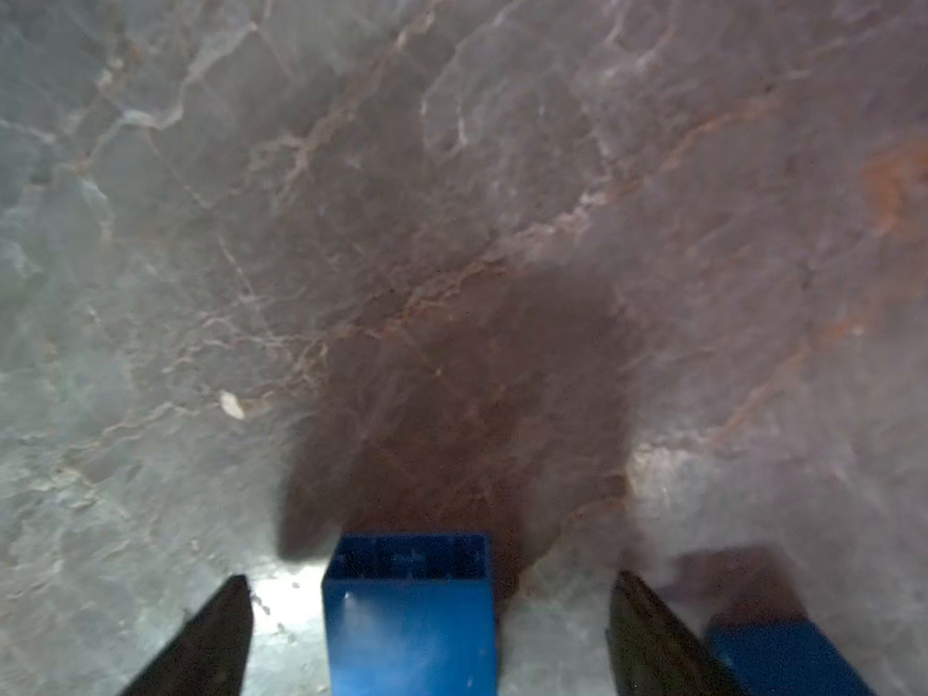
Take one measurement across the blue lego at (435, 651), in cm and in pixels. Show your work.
Actual size ≈ 3.1 cm
Opposite edges: (328, 655), (495, 649)
Apparent size = √((495 - 328)² + (655 - 649)²) = 167 px
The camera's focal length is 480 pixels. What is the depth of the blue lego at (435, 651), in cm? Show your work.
Distance from the camera = focal length · actual size / apparent size = 480 · 3.1 / 167 = 8.9 cm
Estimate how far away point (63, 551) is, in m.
0.110
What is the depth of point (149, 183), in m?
0.093
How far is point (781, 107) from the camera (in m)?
0.081
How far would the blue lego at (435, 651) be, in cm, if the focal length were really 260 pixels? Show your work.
Distance from the camera = focal length · actual size / apparent size = 260 · 3.1 / 167 = 4.8 cm
